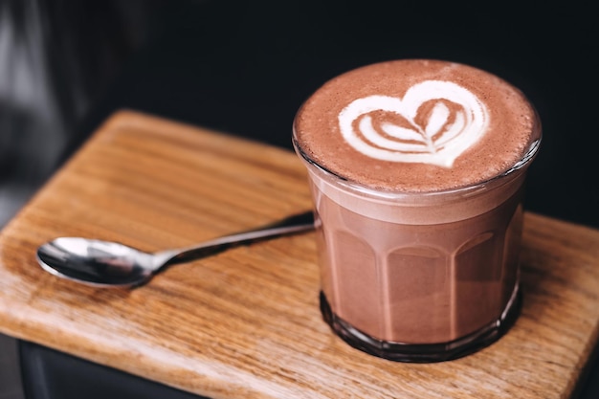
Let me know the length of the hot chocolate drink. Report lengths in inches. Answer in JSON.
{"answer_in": 4.1}
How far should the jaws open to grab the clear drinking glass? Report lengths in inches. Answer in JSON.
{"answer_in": 2.7}
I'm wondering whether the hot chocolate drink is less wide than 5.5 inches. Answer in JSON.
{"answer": true}
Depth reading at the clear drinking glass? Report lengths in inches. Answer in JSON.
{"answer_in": 19.4}
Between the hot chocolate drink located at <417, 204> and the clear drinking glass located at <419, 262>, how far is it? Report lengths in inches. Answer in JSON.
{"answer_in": 1.2}
